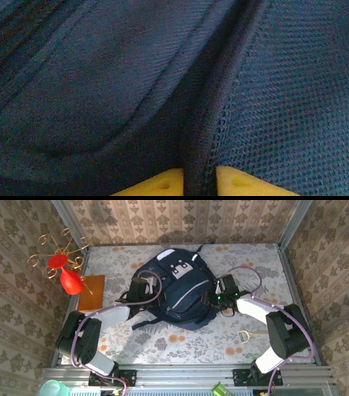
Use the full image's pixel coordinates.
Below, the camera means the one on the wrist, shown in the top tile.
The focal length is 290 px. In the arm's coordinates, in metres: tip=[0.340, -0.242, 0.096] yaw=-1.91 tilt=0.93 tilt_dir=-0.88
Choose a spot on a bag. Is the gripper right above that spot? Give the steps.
Bag: at (314, 46)
Where the gripper would land: (202, 183)
Gap right in the image ~ 0.059 m
Gap up in the image ~ 0.058 m
Image right, in the arm's axes = (cos(yaw), sin(yaw)) = (cos(-1.91), sin(-1.91)) = (-0.333, -0.943)
Image up, in the arm's axes = (-sin(yaw), cos(yaw)) = (0.943, -0.333)
Move = gap right * image right + gap up * image up = 0.059 * (-0.333, -0.943) + 0.058 * (0.943, -0.333) = (0.035, -0.075) m
Goal = tip + move = (0.340, -0.242) + (0.035, -0.075) = (0.375, -0.317) m
Length of the move = sqrt(0.035**2 + (-0.075)**2) = 0.083 m
Lined up (within 0.02 m)? 0.083 >= 0.02, so no
